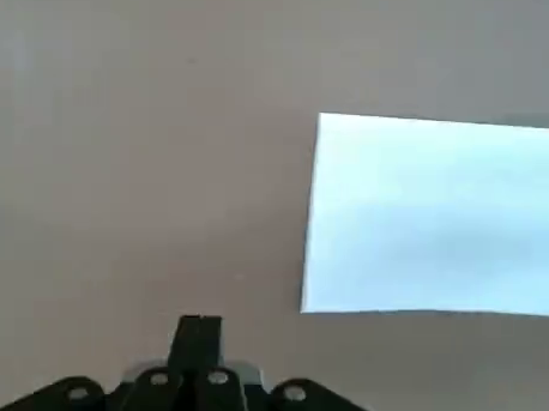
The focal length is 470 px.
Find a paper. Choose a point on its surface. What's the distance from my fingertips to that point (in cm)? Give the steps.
Where the fingertips would meet: at (202, 340), depth ≈ 15.6 cm
Paper: at (445, 216), depth ≈ 49.3 cm
Ahead = object depth − fingertip depth = 49.3 − 15.6 = 33.7 cm
Right of the fingertips ≈ 24.0 cm
Down from the fingertips ≈ -2.3 cm
Straight-line distance = √(ahead² + right² + down²) = √(33.7² + 24.0² + (-2.3)²) = 41.4 cm
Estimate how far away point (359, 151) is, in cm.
46.7
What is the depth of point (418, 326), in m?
0.518
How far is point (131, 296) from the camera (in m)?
0.472
